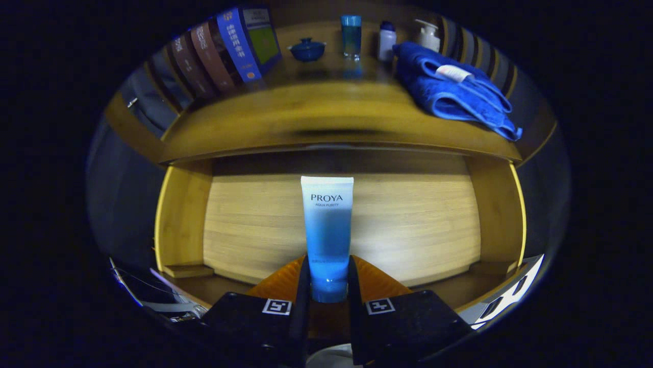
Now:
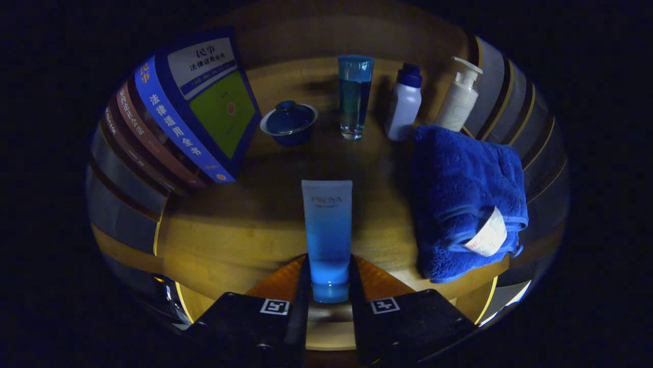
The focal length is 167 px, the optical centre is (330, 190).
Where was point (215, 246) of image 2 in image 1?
[235, 114]
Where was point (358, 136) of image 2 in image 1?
[358, 59]
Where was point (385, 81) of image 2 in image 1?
[372, 33]
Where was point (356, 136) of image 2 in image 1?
[356, 58]
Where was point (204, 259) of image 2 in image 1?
[220, 126]
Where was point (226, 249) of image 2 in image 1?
[246, 112]
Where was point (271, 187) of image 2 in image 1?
[293, 78]
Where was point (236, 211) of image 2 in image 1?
[261, 92]
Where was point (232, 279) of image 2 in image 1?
[243, 131]
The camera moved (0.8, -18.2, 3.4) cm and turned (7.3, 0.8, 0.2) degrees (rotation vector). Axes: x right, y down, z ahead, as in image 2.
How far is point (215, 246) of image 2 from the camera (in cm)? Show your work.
Same point in image 1: (235, 114)
Lens distortion: too large to triangulate
Depth ≈ 16.6 cm
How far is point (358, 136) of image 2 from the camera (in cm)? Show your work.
Same point in image 1: (358, 59)
Lens distortion: too large to triangulate
Depth ≈ 22.9 cm
